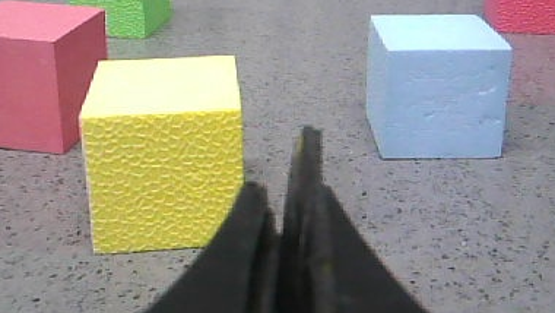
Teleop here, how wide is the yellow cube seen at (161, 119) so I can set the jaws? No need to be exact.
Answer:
6 cm
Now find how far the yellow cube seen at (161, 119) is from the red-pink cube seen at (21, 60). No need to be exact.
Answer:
12 cm
